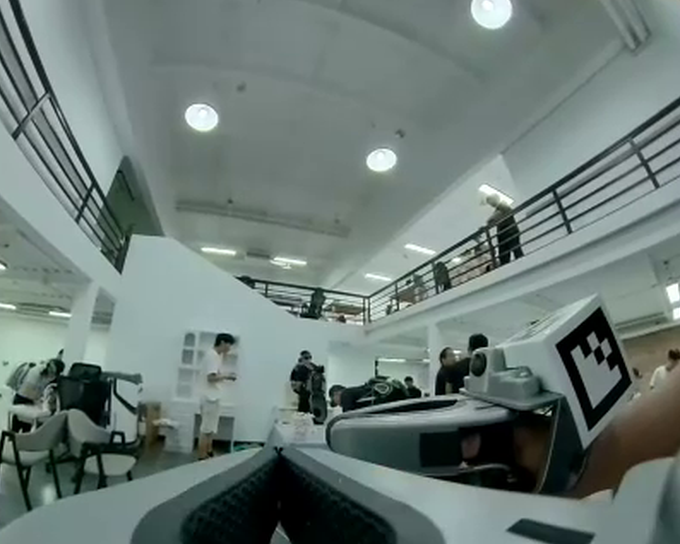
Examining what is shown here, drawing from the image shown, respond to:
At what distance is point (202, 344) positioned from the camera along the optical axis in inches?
175.43

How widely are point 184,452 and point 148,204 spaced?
6.640 meters

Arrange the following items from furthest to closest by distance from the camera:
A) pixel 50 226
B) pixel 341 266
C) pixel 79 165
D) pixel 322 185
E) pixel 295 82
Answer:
pixel 341 266
pixel 322 185
pixel 295 82
pixel 79 165
pixel 50 226

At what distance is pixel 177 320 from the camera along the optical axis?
450.2cm

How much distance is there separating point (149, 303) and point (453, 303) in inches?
258.58

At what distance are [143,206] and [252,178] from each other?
403.3 centimetres

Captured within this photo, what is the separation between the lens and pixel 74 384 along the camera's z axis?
5.576 ft

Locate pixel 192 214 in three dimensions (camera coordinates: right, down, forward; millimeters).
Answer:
(-5203, -2282, 8466)

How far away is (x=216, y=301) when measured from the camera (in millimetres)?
5061

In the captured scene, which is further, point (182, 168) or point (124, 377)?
point (182, 168)

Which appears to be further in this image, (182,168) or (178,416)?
(182,168)

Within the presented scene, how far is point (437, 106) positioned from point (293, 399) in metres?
7.230

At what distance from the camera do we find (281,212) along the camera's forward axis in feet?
29.370

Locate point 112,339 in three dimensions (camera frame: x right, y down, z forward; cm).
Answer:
(-454.4, 121.3, 380.3)

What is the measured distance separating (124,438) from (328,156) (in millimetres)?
7322

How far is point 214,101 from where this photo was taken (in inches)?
198.45

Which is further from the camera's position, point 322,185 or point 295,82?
point 322,185

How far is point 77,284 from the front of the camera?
309.9 centimetres

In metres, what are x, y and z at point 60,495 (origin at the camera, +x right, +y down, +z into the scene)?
(-2.437, 1.949, 0.893)

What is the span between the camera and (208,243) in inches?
398.81

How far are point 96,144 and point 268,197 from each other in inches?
206.39

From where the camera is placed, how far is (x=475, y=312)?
535.6 centimetres

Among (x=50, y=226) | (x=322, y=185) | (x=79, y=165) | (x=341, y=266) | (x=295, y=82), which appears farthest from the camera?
(x=341, y=266)
